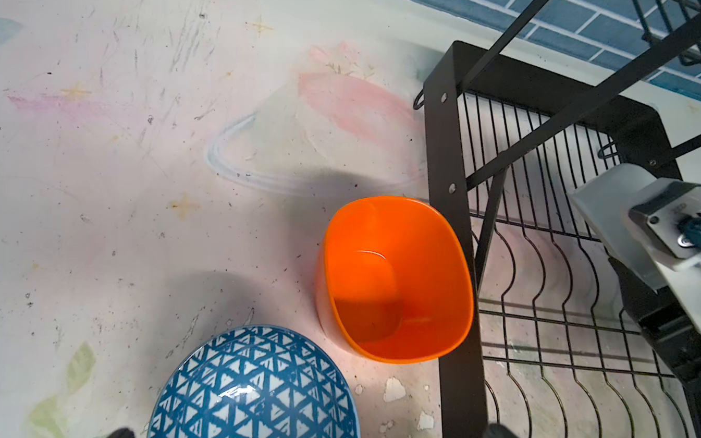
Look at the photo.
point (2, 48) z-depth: 27.3 cm
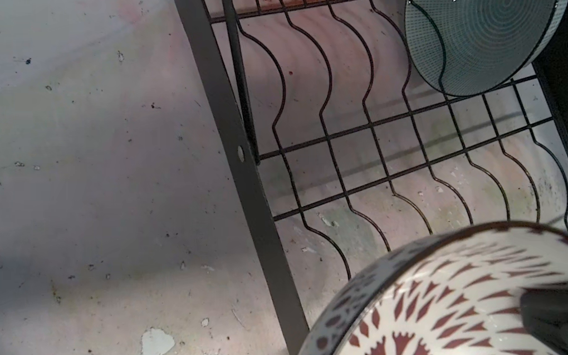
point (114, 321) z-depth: 21.3 cm
